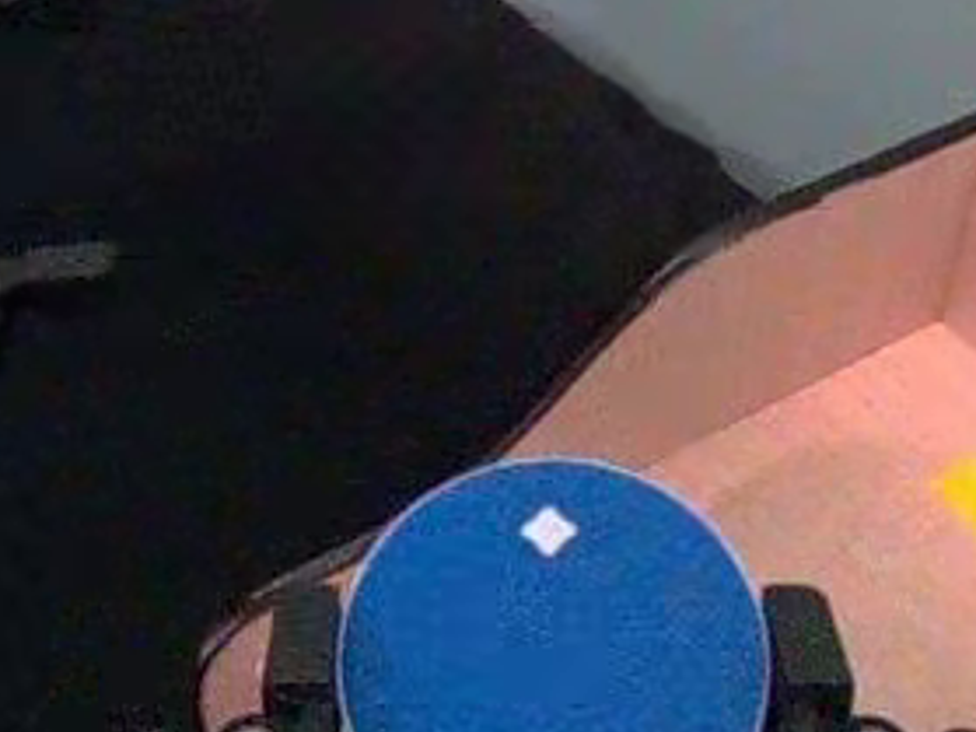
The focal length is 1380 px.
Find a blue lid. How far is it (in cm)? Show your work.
Pixel: (554, 646)
Edges: (341, 667), (767, 667)
Size in pixels = 767 − 341 = 426 px
Physical size ≈ 4.6 cm
Depth = focal length × physical size / size in pixels = 1380 × 4.6 / 426 = 14.9 cm
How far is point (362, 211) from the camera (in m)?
0.482
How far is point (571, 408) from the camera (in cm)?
26.0
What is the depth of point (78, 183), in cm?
49.6
